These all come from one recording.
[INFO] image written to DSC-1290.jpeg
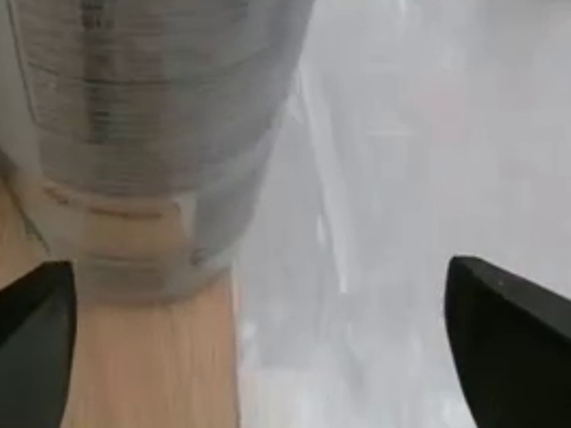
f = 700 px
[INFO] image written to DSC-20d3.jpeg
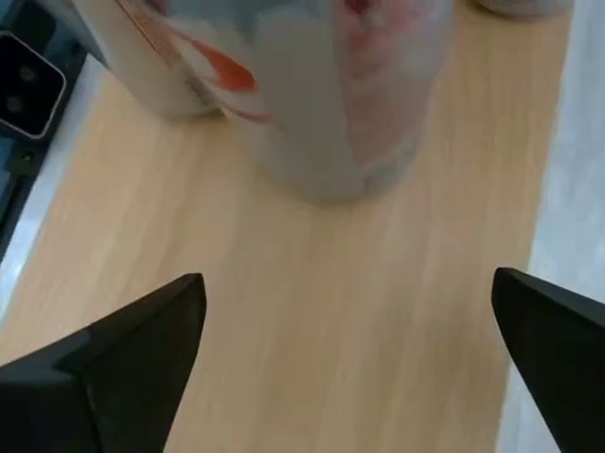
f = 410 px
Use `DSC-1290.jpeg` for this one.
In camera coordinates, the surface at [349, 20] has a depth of 27.3 centimeters.
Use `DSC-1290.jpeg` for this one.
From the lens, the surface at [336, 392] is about 19.8 centimeters away.
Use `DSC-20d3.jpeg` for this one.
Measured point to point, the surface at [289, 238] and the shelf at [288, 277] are 1.5 centimeters apart.
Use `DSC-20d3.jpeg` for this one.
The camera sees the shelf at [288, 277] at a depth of 15.7 centimeters.
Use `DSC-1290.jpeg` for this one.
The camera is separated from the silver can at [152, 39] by 8.2 centimeters.
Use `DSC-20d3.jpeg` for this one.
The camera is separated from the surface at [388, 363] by 14.5 centimeters.
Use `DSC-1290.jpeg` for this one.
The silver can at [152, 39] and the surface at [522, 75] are 22.0 centimeters apart.
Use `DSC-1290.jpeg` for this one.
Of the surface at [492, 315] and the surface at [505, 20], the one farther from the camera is the surface at [505, 20].
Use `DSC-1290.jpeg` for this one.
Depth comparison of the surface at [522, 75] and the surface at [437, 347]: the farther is the surface at [522, 75].
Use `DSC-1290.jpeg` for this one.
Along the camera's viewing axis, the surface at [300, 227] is 22.3 centimeters out.
